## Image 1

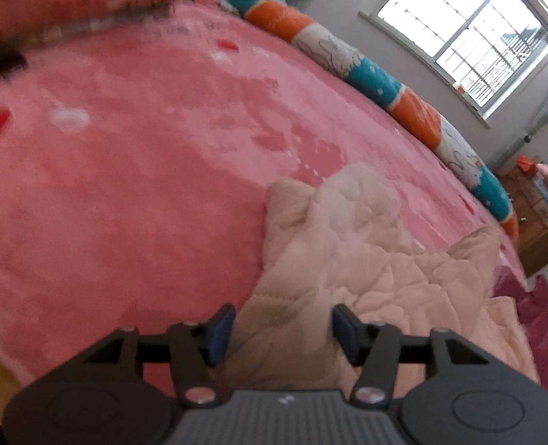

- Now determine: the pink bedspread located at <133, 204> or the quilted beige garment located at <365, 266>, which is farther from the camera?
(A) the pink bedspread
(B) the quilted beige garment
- A
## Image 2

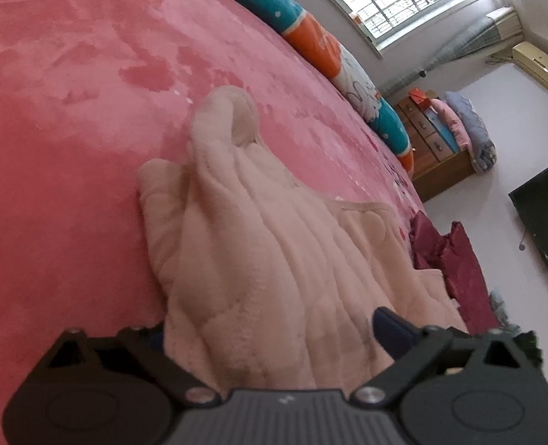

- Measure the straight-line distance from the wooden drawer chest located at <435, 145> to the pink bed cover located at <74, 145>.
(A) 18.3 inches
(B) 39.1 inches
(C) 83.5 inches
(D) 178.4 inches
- C
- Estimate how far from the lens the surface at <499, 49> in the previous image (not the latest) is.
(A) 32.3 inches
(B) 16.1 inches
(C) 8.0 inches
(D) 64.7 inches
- D
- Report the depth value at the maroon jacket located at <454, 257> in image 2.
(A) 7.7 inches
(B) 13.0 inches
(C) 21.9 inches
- C
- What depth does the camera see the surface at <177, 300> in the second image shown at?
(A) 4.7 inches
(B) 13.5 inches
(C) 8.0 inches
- A
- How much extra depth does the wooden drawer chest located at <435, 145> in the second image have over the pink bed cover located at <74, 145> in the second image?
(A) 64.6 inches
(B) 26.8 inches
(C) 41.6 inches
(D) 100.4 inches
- A
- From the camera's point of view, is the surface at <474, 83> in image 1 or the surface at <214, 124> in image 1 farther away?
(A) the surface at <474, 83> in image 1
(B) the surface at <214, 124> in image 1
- A
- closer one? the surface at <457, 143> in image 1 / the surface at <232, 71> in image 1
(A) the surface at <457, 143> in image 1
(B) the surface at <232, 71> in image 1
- B
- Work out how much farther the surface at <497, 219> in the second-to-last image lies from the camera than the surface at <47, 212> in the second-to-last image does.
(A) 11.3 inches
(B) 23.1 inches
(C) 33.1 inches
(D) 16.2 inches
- C
